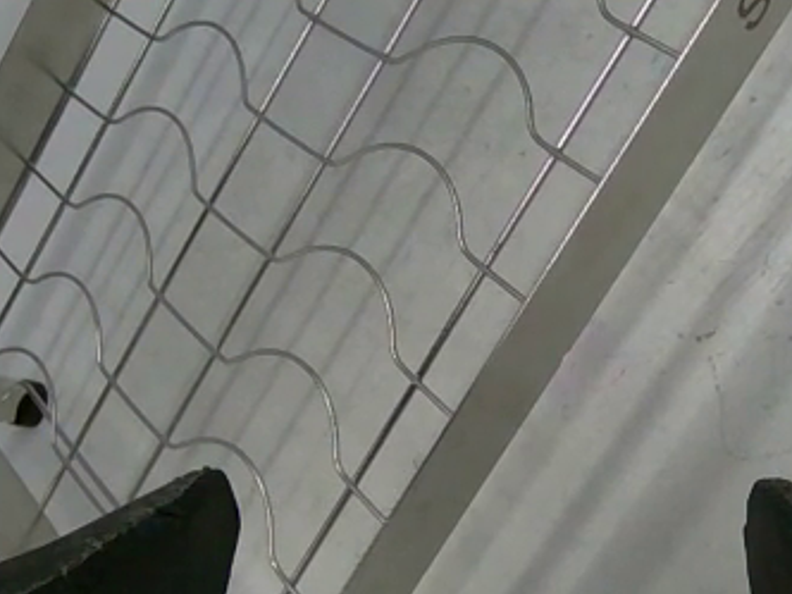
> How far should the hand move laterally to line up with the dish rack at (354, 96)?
62 mm to the left
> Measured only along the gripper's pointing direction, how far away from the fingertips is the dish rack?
247 mm
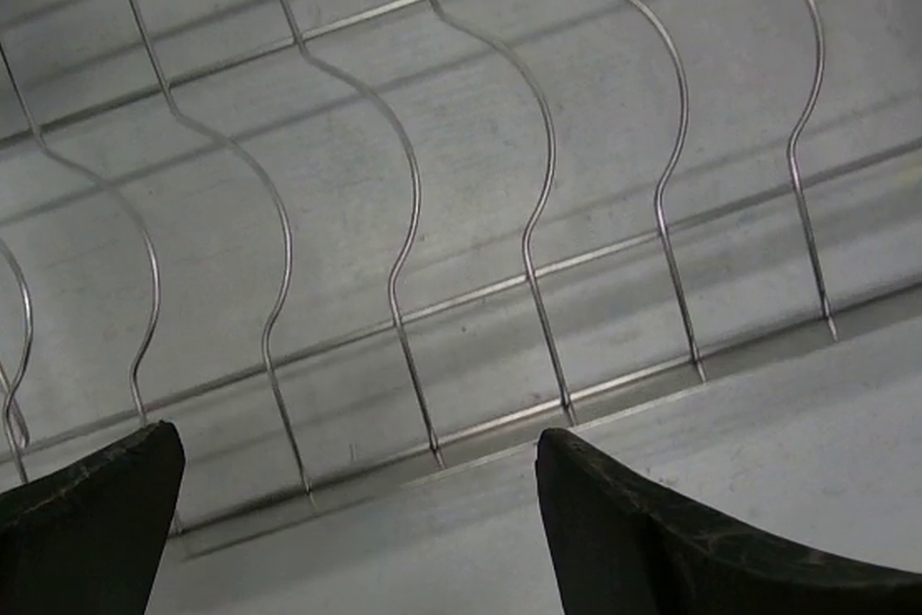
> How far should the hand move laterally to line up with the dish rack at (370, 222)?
2 mm to the right
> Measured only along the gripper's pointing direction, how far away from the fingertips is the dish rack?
100 mm
